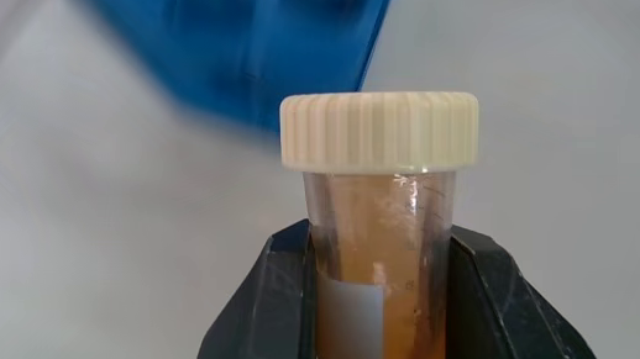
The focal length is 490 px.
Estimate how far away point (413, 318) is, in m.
0.082
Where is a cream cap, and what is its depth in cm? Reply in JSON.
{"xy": [393, 131], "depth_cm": 7.5}
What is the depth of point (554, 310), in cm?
7.0
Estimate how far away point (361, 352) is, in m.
0.082
